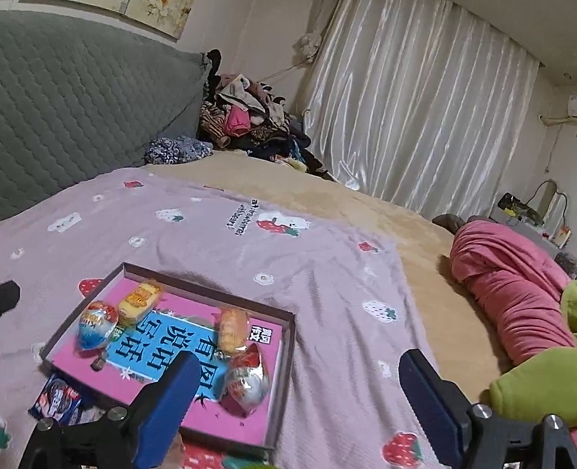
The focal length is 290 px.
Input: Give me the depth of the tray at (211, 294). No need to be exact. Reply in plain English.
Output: Along the camera's viewing axis, the tray at (211, 294) is 43 cm out.
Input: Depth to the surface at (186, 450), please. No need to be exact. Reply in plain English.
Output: The photo places the surface at (186, 450) at a depth of 22 cm.
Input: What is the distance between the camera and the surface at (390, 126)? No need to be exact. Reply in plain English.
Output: The camera depth at the surface at (390, 126) is 232 cm.
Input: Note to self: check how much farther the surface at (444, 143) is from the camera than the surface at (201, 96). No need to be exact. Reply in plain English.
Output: How much farther the surface at (444, 143) is than the surface at (201, 96) from the camera: 78 cm.
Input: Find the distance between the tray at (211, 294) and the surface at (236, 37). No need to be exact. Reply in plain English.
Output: The 3D distance between the tray at (211, 294) and the surface at (236, 37) comes to 267 cm.
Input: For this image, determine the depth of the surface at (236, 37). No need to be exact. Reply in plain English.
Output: The camera is separated from the surface at (236, 37) by 219 cm.
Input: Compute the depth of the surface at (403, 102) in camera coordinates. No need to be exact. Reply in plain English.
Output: The distance from the camera to the surface at (403, 102) is 225 cm.
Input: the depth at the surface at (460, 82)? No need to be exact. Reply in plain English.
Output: The camera depth at the surface at (460, 82) is 210 cm.
